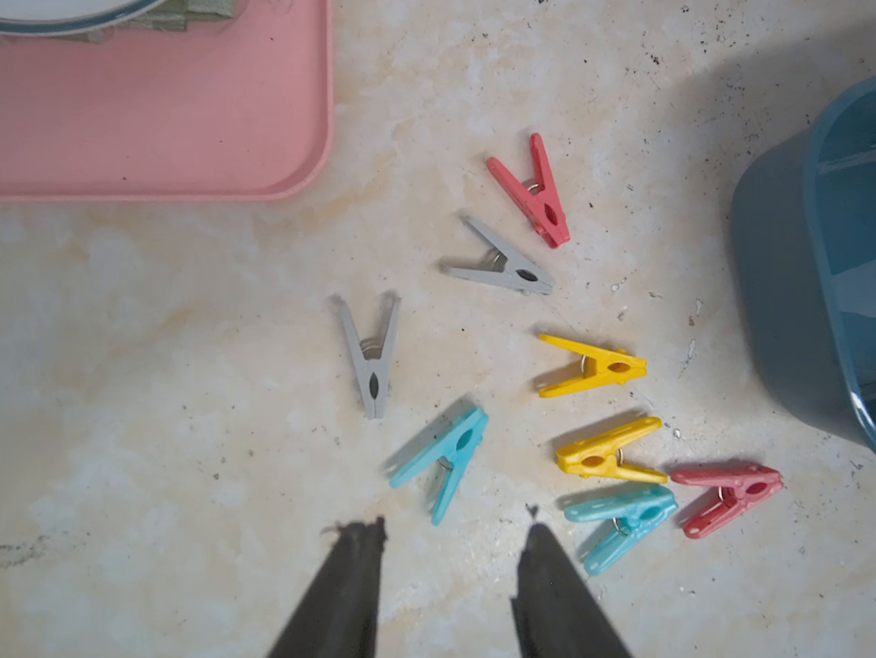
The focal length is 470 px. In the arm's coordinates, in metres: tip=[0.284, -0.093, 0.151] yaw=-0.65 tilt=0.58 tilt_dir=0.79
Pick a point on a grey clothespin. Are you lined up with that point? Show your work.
Grey clothespin: at (517, 274)
Spot straight below the gripper: (407, 407)
Gap right in the image ≈ 0.053 m
Gap up in the image ≈ 0.062 m
Image right, in the arm's axes = (cos(yaw), sin(yaw)) = (cos(-0.65), sin(-0.65)) = (0.796, -0.605)
Image up, in the arm's axes = (-sin(yaw), cos(yaw)) = (0.605, 0.796)
Move = gap right × image right + gap up × image up = 0.053 × (0.796, -0.605) + 0.062 × (0.605, 0.796) = (0.080, 0.017) m
Target = tip + move = (0.284, -0.093) + (0.080, 0.017) = (0.364, -0.076) m
Distance to move = √(0.080² + 0.017²) = 0.082 m
Lined up (within 0.02 m)? 0.082 ≥ 0.02, so no
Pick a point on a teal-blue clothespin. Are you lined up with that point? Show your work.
Teal-blue clothespin: at (456, 445)
Spot straight below the gripper: (407, 407)
Gap right in the image ≈ 0.024 m
Gap up in the image ≈ -0.016 m
Image right, in the arm's axes = (cos(yaw), sin(yaw)) = (cos(-0.65), sin(-0.65)) = (0.796, -0.605)
Image up, in the arm's axes = (-sin(yaw), cos(yaw)) = (0.605, 0.796)
Move = gap right × image right + gap up × image up = 0.024 × (0.796, -0.605) + (-0.016) × (0.605, 0.796) = (0.009, -0.027) m
Target = tip + move = (0.284, -0.093) + (0.009, -0.027) = (0.293, -0.120) m
Distance to move = √(0.009² + (-0.027)²) = 0.028 m
Lined up (within 0.02 m)? 0.028 ≥ 0.02, so no
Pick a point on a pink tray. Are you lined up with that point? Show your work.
Pink tray: at (196, 114)
Spot straight below the gripper: (407, 407)
Gap right in the image ≈ -0.107 m
Gap up in the image ≈ 0.137 m
Image right, in the arm's axes = (cos(yaw), sin(yaw)) = (cos(-0.65), sin(-0.65)) = (0.796, -0.605)
Image up, in the arm's axes = (-sin(yaw), cos(yaw)) = (0.605, 0.796)
Move = gap right × image right + gap up × image up = -0.107 × (0.796, -0.605) + 0.137 × (0.605, 0.796) = (-0.002, 0.174) m
Target = tip + move = (0.284, -0.093) + (-0.002, 0.174) = (0.282, 0.081) m
Distance to move = √((-0.002)² + 0.174²) = 0.174 m
Lined up (within 0.02 m)? 0.174 ≥ 0.02, so no
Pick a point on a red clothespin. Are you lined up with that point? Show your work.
Red clothespin: at (540, 204)
Spot straight below the gripper: (407, 407)
Gap right in the image ≈ 0.065 m
Gap up in the image ≈ 0.095 m
Image right, in the arm's axes = (cos(yaw), sin(yaw)) = (cos(-0.65), sin(-0.65)) = (0.796, -0.605)
Image up, in the arm's axes = (-sin(yaw), cos(yaw)) = (0.605, 0.796)
Move = gap right × image right + gap up × image up = 0.065 × (0.796, -0.605) + 0.095 × (0.605, 0.796) = (0.109, 0.036) m
Target = tip + move = (0.284, -0.093) + (0.109, 0.036) = (0.393, -0.057) m
Distance to move = √(0.109² + 0.036²) = 0.115 m
Lined up (within 0.02 m)? 0.115 ≥ 0.02, so no
